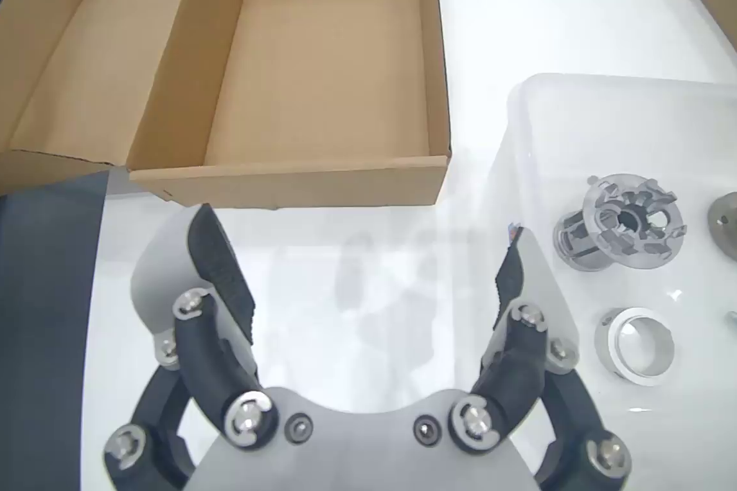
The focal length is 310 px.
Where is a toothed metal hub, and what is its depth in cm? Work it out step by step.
Position in the image: (628, 222)
Edges: (617, 174), (621, 263)
Size in the image = √((621 - 617)² + (263 - 174)²) = 89 px
Physical size ≈ 5.0 cm
Distance = focal length × physical size / size in the image = 310 × 5.0 / 89 = 17.4 cm
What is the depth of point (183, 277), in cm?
8.6
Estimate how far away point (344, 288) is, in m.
0.232
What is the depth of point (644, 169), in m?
0.214
